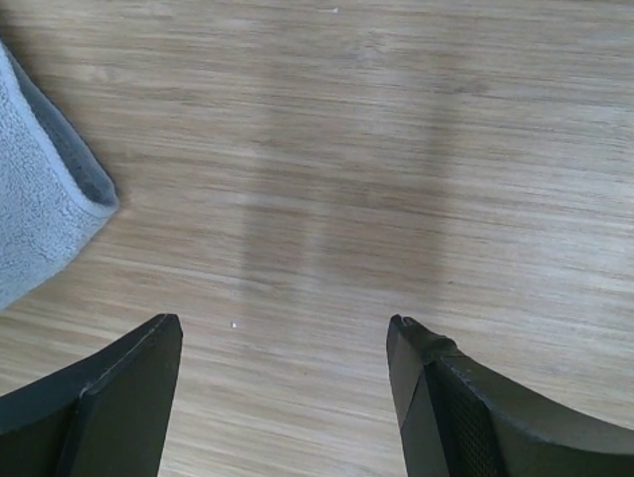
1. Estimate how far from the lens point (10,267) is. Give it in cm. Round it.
It's about 21 cm away.
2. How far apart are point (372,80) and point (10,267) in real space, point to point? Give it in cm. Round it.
16 cm or so.
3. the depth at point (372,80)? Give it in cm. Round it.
Close to 18 cm.
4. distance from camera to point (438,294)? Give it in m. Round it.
Somewhere near 0.19 m.
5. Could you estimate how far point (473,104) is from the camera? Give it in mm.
173 mm.
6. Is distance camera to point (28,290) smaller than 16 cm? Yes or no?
no
